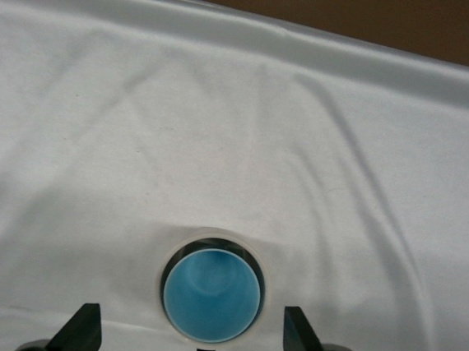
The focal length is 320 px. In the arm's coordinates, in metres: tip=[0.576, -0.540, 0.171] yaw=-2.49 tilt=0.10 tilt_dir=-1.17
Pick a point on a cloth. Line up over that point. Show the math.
Cloth: at (120, 127)
Where the gripper would land: (198, 276)
Gap right in the picture ≈ -0.081 m
Gap up in the picture ≈ 0.142 m
Picture right, in the arm's axes = (cos(yaw), sin(yaw)) = (cos(-2.49), sin(-2.49)) = (-0.795, -0.606)
Picture up, in the arm's axes = (-sin(yaw), cos(yaw)) = (0.606, -0.795)
Move = gap right * picture right + gap up * picture up = -0.081 * (-0.795, -0.606) + 0.142 * (0.606, -0.795) = (0.150, -0.064) m
Goal = tip + move = (0.576, -0.540) + (0.150, -0.064) = (0.726, -0.604) m
Length of the move = sqrt(0.150^2 + (-0.064)^2) = 0.163 m
Lined up before the move (within 0.02 m)? 0.163 >= 0.02, so no
